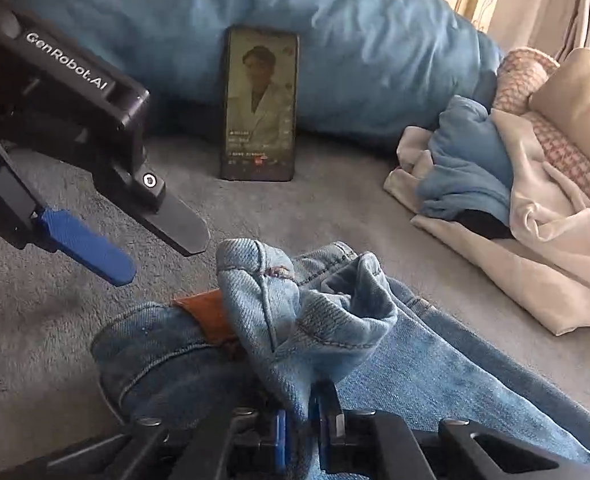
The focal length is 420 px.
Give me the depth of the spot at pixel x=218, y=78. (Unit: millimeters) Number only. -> 408
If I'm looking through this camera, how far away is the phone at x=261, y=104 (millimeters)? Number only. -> 417
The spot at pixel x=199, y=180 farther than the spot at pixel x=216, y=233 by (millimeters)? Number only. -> 88
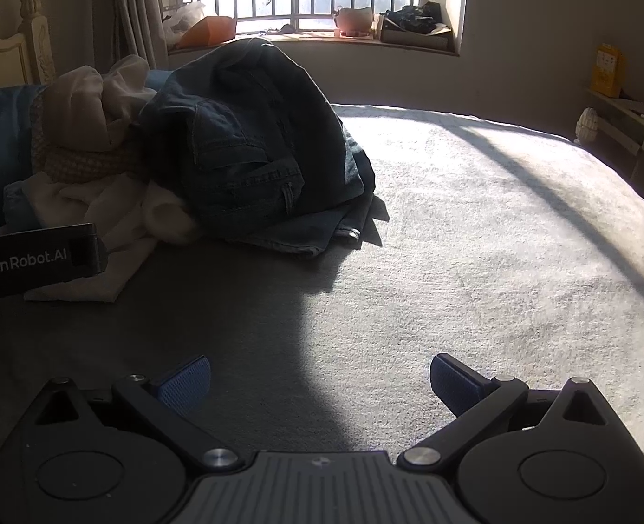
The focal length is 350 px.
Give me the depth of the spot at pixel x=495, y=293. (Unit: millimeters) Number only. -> 391
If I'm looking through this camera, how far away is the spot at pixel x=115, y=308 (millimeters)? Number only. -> 365
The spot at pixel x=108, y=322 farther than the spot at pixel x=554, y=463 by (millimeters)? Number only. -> 303
